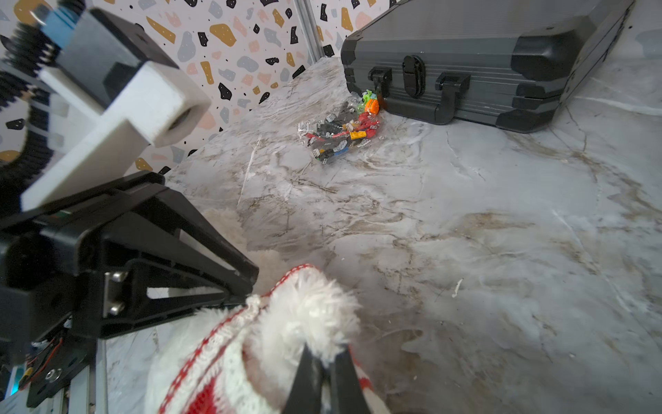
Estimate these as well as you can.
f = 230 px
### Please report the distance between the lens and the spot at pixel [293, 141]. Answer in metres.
approximately 0.453 m

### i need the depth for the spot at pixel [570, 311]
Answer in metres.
approximately 0.169 m

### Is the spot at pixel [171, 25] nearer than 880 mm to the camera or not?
yes

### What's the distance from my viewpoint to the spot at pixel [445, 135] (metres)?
approximately 0.326 m

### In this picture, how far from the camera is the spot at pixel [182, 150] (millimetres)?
approximately 623 mm

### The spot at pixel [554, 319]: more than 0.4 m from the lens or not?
no

